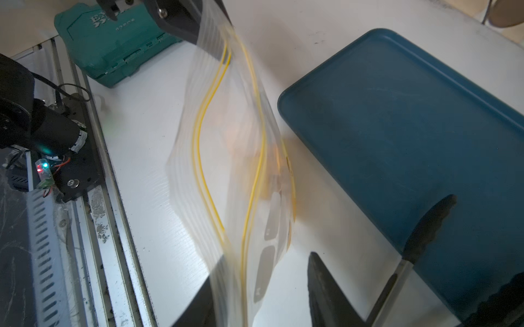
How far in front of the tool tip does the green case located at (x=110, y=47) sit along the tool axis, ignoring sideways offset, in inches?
12.6 inches

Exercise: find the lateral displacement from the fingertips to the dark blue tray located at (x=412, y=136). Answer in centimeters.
right by 21.7 centimeters

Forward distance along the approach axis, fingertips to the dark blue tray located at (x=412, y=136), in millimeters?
200 millimeters

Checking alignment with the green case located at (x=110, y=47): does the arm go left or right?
left

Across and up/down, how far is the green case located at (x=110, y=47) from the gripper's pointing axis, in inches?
left by 11.3 inches, then up by 4.4 inches

